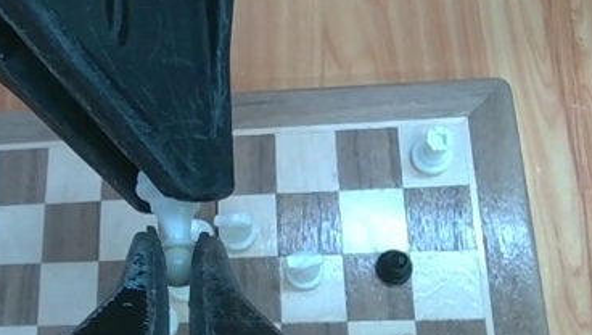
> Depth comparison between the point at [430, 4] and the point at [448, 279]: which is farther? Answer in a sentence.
The point at [430, 4] is the farther one.
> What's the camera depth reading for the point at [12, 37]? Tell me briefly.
About 14 cm.
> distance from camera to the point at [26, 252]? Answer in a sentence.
That's 33 cm.
